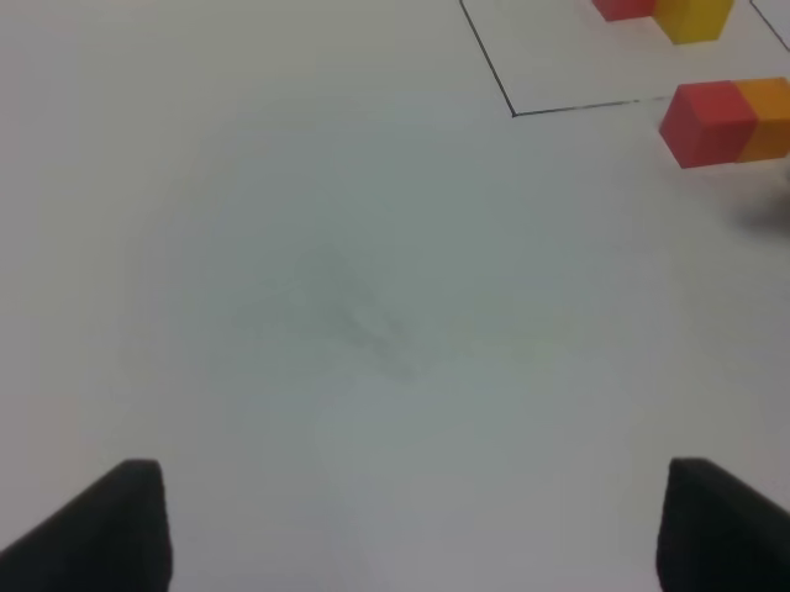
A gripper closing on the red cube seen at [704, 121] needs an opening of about 5.6cm.
